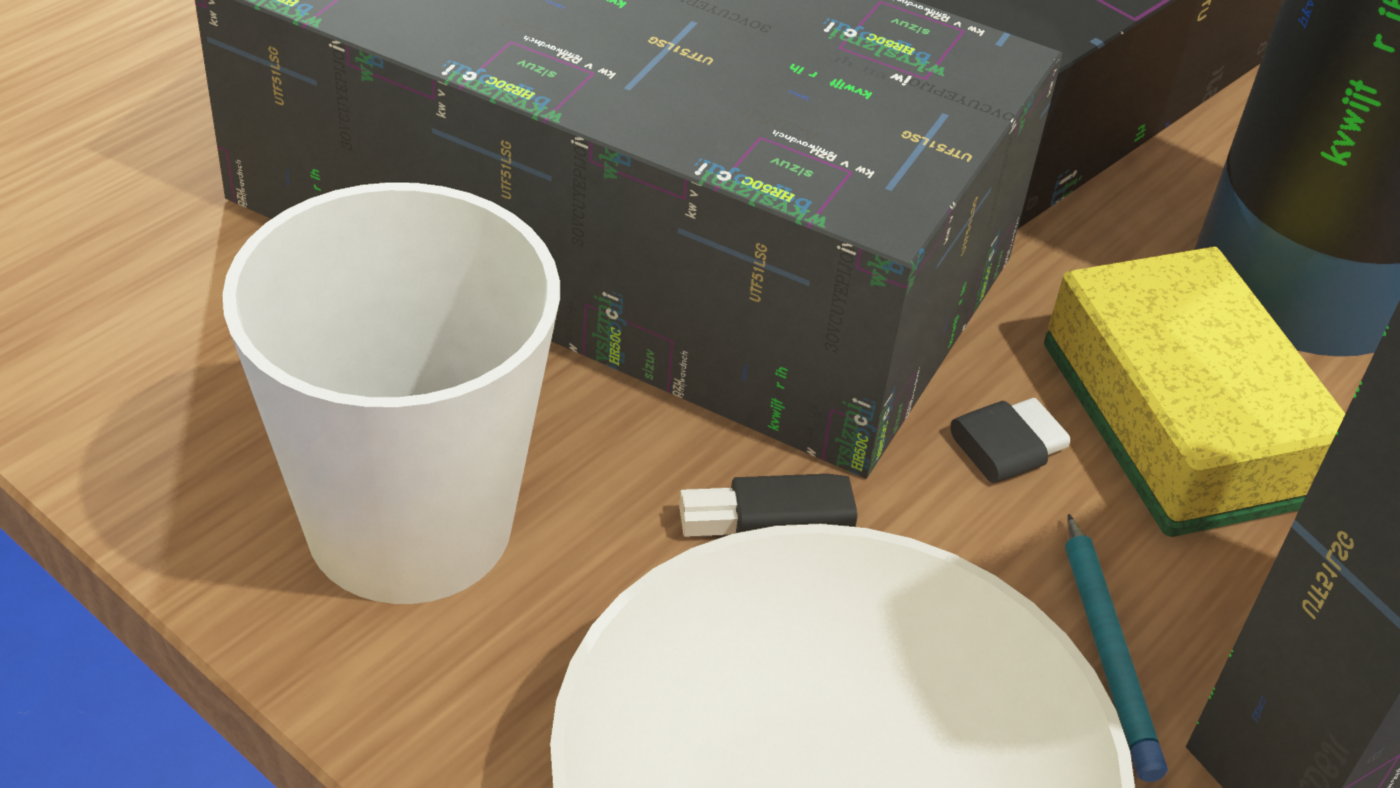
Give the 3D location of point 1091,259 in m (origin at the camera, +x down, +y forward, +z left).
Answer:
(-0.046, 0.599, -0.133)

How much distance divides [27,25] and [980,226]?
363 mm

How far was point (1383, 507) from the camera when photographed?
1.219 ft

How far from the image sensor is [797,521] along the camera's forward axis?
1.618ft

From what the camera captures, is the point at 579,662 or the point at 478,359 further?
the point at 478,359

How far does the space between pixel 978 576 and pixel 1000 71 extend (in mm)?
160

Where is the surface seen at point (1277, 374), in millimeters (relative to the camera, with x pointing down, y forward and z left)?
(-6, 518, -169)

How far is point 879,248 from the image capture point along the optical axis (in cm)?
46.4

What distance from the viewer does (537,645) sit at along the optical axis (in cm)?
47.0

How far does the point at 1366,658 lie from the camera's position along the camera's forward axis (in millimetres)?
391

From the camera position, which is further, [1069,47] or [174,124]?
[174,124]

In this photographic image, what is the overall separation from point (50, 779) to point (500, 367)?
1156 mm

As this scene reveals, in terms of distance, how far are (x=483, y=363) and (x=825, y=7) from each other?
158 mm

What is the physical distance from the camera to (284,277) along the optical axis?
1.490ft

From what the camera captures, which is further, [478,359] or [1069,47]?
[1069,47]

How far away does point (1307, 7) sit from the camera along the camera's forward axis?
1.684 ft

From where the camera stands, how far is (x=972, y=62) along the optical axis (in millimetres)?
527

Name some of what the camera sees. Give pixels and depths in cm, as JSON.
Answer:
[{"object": "plug", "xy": [768, 504], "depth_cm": 49.5}, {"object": "cup", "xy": [397, 332], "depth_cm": 48.6}]
